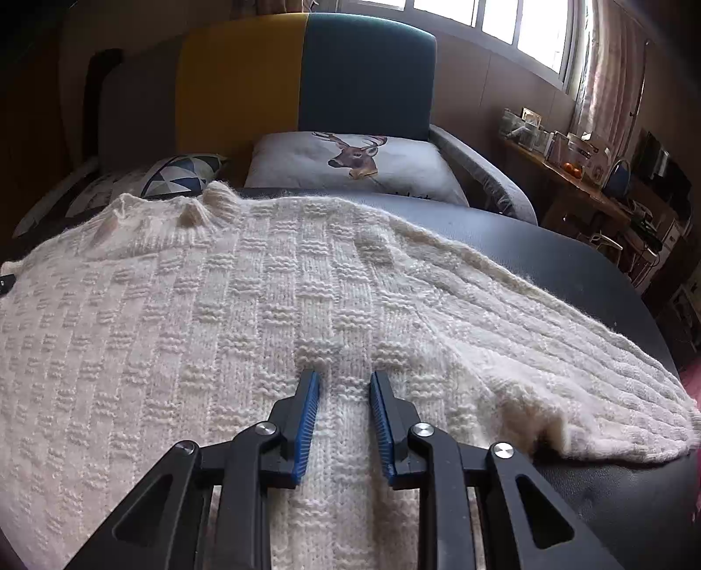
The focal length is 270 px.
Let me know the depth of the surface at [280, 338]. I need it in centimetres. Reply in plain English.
The z-distance from the camera to the surface at [280, 338] is 13.3 cm.
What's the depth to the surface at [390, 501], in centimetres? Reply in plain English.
The surface at [390, 501] sits 8.9 cm from the camera.
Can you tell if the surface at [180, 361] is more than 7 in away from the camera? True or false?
False.
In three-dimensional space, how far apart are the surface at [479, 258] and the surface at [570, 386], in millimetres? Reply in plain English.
Between the surface at [479, 258] and the surface at [570, 386], the distance is 115 mm.
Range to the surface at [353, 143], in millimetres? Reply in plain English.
The z-distance from the camera to the surface at [353, 143] is 533 mm.
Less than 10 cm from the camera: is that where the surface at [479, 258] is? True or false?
False.
